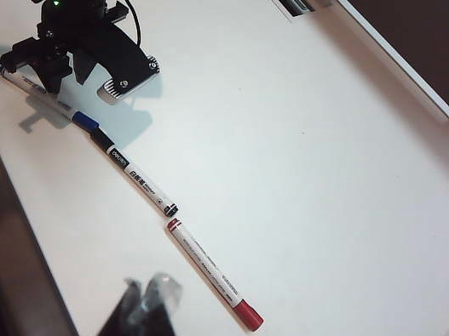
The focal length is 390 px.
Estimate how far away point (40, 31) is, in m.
0.40
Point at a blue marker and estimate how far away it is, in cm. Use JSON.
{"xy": [86, 122], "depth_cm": 48.8}
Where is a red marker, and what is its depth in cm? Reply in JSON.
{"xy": [243, 310], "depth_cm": 41.6}
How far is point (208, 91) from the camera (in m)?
0.59
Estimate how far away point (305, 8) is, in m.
0.77
